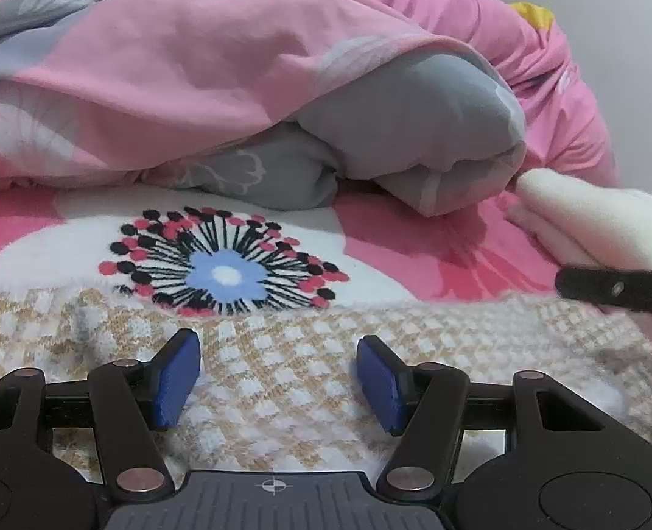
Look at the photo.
- Does the point at x=545, y=194 or the folded cream fleece located at x=627, y=236 sit farther from the camera?
- the point at x=545, y=194
- What is the range offset of the pink flowered bed sheet located at x=427, y=241 behind the point at x=246, y=194 (cm)?
- about 4.8 cm
- Ranking the point at x=592, y=116 and the point at x=268, y=65 by distance from the camera, which comes out farther?
- the point at x=592, y=116
- distance camera the point at x=379, y=14
I need it in cm.
- about 26.2 cm
- Find the distance between the point at x=230, y=266 and the camera. I need it in cm.
- about 24.5 cm
- depth from camera for the point at x=399, y=169
I need it in cm.
- about 33.3 cm
